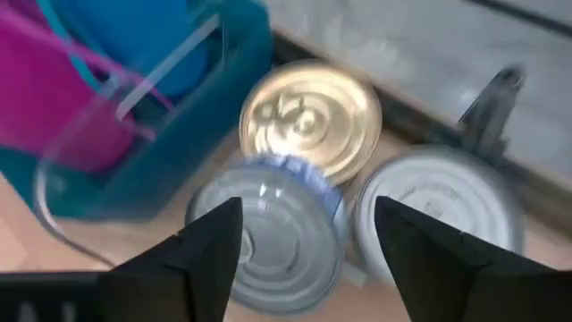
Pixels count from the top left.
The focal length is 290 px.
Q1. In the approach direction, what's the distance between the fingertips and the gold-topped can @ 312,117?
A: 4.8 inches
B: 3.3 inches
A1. B

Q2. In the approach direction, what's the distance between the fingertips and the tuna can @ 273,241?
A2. 0.2 inches

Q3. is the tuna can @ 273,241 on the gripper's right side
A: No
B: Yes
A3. A

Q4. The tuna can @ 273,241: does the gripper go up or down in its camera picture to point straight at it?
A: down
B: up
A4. A

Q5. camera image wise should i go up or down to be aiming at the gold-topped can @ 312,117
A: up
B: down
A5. A

